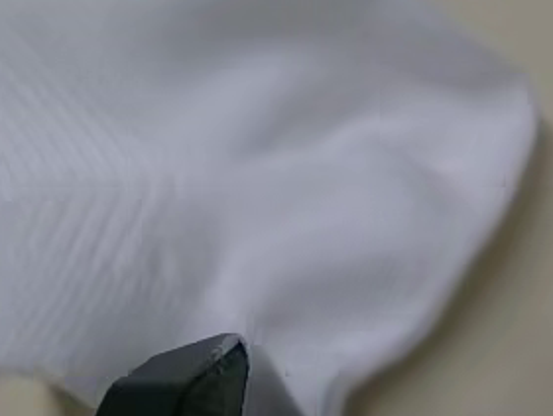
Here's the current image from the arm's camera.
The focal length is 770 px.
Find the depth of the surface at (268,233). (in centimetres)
Around 11.1cm
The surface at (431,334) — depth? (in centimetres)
Around 11.5cm
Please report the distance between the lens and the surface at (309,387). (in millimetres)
Around 102mm
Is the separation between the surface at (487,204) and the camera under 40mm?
No
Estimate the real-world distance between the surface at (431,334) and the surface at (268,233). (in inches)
Around 1.2in
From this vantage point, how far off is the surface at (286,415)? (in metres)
Around 0.102m
